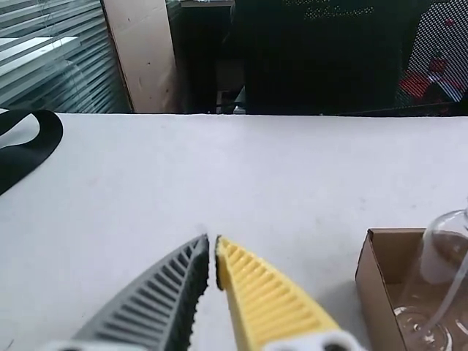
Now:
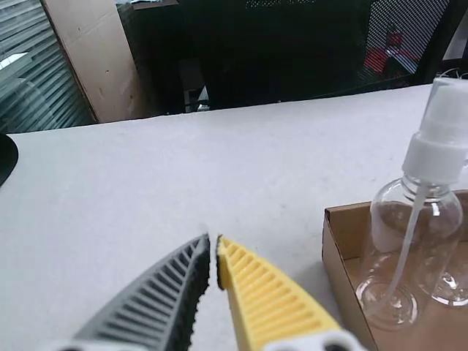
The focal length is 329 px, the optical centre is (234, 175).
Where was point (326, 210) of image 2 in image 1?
[369, 230]
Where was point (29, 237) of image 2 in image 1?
[66, 215]
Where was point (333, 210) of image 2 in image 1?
[378, 231]
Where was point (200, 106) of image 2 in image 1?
[236, 108]
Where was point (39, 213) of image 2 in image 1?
[77, 192]
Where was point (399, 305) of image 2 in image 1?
[432, 339]
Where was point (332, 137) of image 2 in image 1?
[374, 157]
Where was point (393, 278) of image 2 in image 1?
[434, 310]
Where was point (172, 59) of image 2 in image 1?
[210, 59]
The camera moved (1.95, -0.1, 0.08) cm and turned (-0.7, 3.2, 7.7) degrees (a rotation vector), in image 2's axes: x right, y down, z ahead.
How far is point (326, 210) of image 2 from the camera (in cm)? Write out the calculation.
In image 1: (369, 230)
Lens distortion: small
Corrected for the turn = (369, 230) rotated by (0.7, -3.2, -7.7) degrees = (354, 208)
Shift in x = 354 − 326 = 28 px
Pixels from centre = 354 − 234 = 120 px
Depth = (focal length × move right − pixels from centre × move ahead) / shift = (329 × 1.95 − 120 × 0.08) / 28 = (641.55 − 9.6) / 28 = 631.95 / 28 = 22.6 cm
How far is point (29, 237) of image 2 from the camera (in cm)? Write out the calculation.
In image 1: (66, 215)
Lens distortion: small
Corrected for the turn = (66, 215) rotated by (0.7, -3.2, -7.7) degrees = (49, 236)
Shift in x = 49 − 29 = 20 px
Pixels from centre = 49 − 234 = -185 px
Depth = (focal length × move right − pixels from centre × move ahead) / shift = (329 × 1.95 − (-185) × 0.08) / 20 = (641.55 − (-14.8)) / 20 = 656.35 / 20 = 32.8 cm
